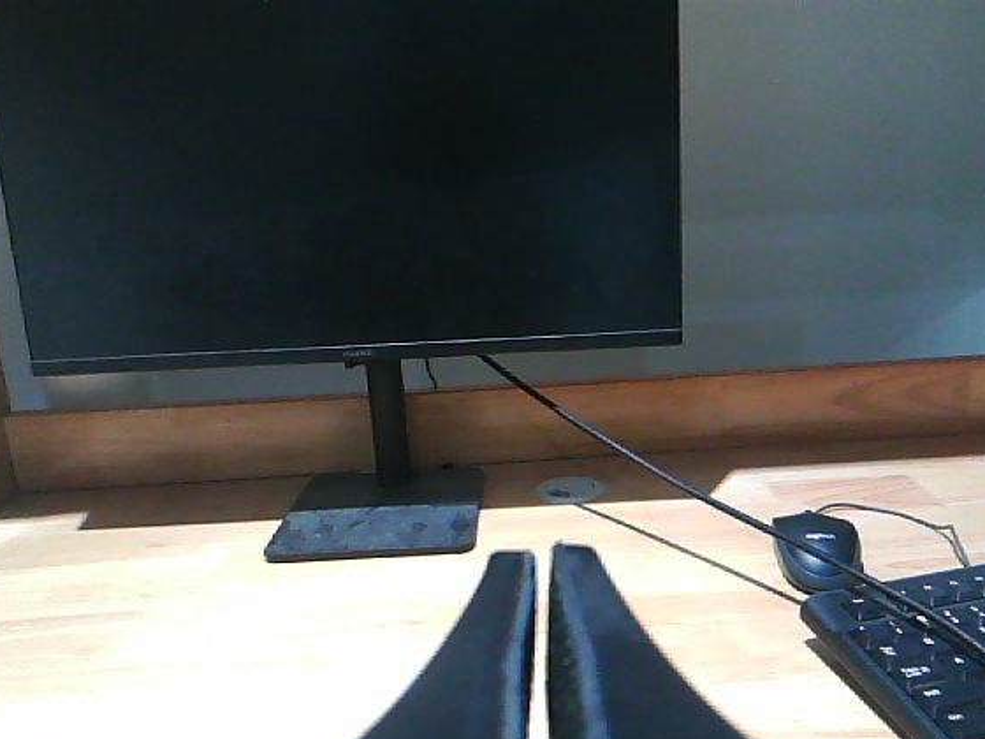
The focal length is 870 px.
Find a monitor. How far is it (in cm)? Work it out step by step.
Location: (328, 178)
Opposite edges: (14, 280), (681, 280)
Apparent span = 681 - 14 = 667 px
True span ~ 52.5 cm
Distance = focal length * true span / apparent span = 870 * 52.5 / 667 = 68.5 cm
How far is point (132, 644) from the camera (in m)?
0.59
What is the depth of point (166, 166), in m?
0.67
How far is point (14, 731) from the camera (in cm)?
50.8
